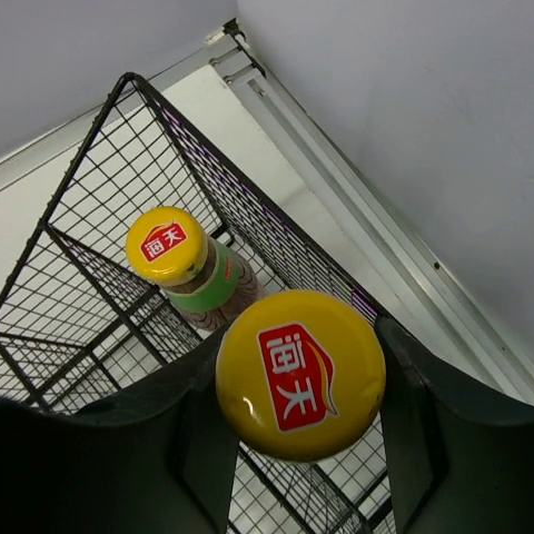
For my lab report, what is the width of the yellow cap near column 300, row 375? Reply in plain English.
To fit around the yellow cap near column 300, row 375, the fingers should spread 1.4 inches.

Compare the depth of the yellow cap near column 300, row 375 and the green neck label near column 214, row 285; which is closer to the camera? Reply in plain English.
Between the yellow cap near column 300, row 375 and the green neck label near column 214, row 285, the lens is nearest to the yellow cap.

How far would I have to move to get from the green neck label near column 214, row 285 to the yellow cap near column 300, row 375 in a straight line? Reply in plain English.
The yellow cap near column 300, row 375 lies at a distance from the green neck label near column 214, row 285 of about 5.2 inches.

